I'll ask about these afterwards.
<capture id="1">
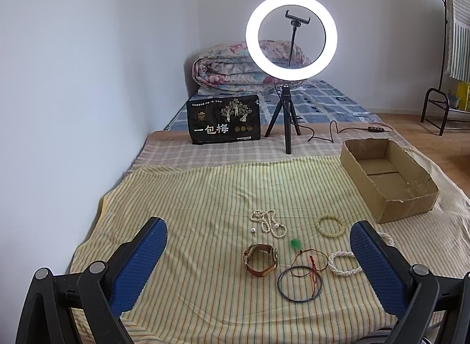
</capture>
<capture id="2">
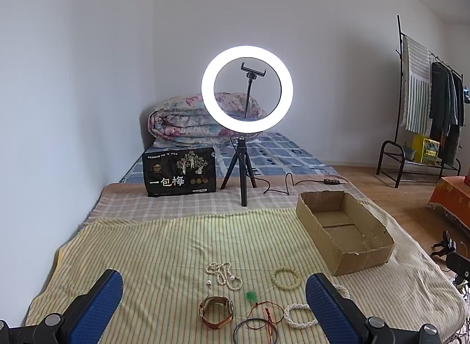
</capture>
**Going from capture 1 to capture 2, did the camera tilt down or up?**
Up.

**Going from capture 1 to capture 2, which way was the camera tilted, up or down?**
Up.

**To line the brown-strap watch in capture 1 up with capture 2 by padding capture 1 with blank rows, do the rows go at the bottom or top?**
Top.

